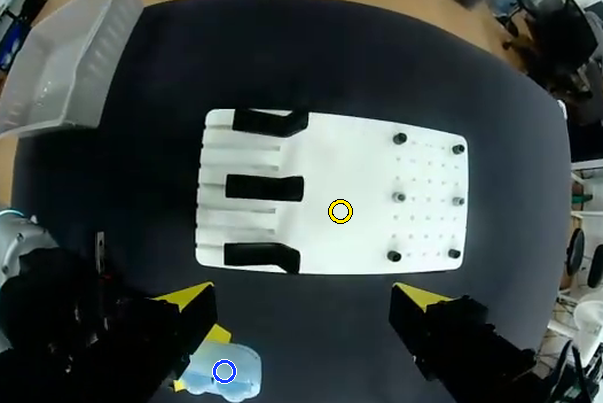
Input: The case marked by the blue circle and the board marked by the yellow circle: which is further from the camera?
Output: the board
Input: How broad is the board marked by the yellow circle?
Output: about 159 millimetres
